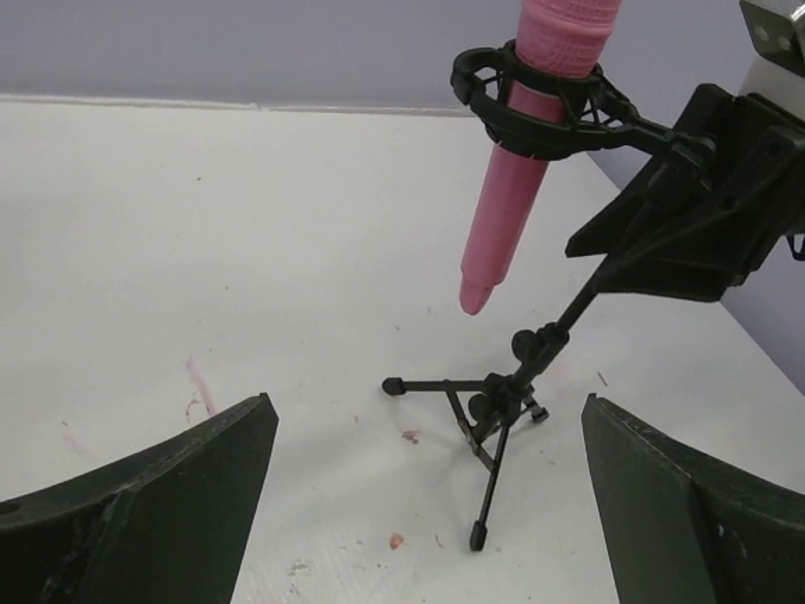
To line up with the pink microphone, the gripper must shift right.
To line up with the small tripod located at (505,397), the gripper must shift right.
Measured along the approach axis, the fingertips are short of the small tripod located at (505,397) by 15.3 cm.
